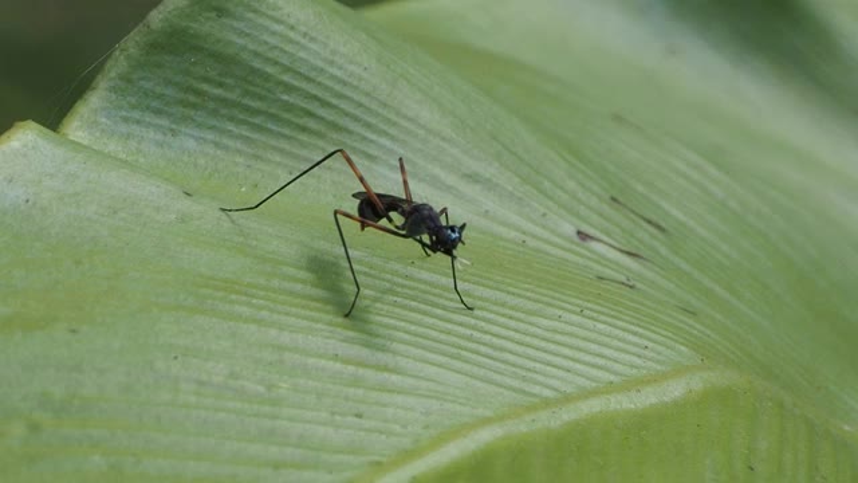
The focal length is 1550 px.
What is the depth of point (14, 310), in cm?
9.2
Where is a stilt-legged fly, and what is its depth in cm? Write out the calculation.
Pixel: (380, 211)
Endpoints: (221, 208), (463, 243)
Span in the image = √((463 − 221)² + (243 − 208)²) = 245 px
Real span ≈ 1.8 cm
Depth = focal length × real span ÷ span in the image = 1550 × 1.8 ÷ 245 = 11.4 cm
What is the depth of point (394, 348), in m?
0.100
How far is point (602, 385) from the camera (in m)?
0.103
